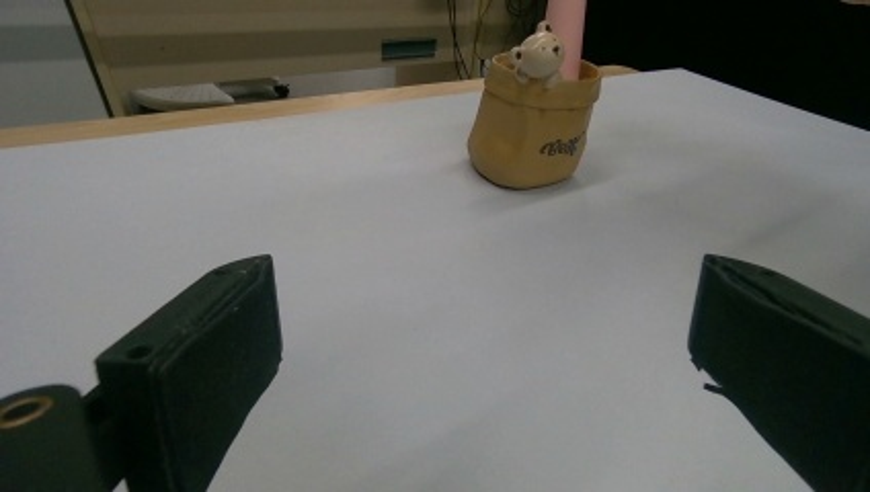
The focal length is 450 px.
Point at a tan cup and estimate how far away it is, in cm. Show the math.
Location: (526, 140)
Endpoints: (480, 106), (585, 135)
Apparent span = sqrt((585 - 480)**2 + (135 - 106)**2) = 109 px
True span ~ 7.5 cm
Depth = focal length * true span / apparent span = 450 * 7.5 / 109 = 31.0 cm
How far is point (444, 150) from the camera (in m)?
0.362
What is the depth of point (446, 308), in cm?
21.8
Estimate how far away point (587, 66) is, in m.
0.313
